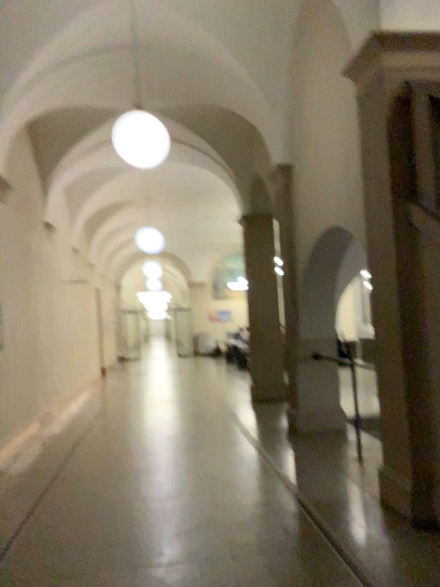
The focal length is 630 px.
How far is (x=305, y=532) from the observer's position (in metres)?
4.16

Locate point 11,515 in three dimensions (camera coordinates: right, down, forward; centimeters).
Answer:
(-157, 167, 481)

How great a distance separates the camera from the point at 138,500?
5.02 metres

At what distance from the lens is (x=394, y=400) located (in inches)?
170

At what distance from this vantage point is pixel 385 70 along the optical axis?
14.6ft

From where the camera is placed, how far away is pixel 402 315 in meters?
4.30

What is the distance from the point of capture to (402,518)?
4319 mm

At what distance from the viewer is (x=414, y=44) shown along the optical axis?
4.29 metres

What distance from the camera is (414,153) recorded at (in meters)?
4.19

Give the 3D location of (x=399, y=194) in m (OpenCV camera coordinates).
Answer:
(1.25, -0.69, 4.34)

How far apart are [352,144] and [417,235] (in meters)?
1.15

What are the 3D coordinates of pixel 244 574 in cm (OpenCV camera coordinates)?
(14, 157, 354)

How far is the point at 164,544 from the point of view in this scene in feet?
13.4
